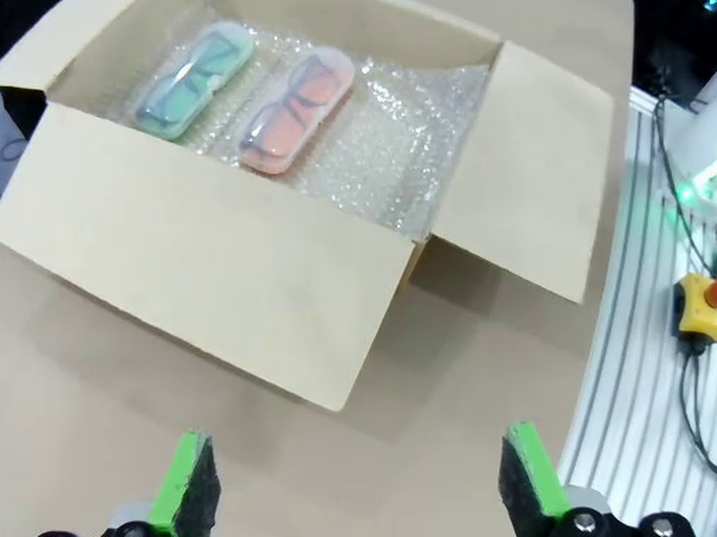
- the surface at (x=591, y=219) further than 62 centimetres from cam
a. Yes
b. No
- b. No
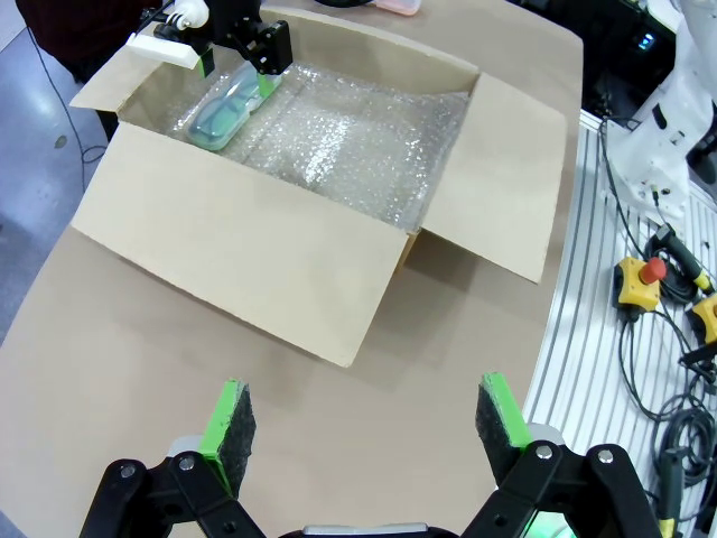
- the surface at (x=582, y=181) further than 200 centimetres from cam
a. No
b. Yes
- a. No
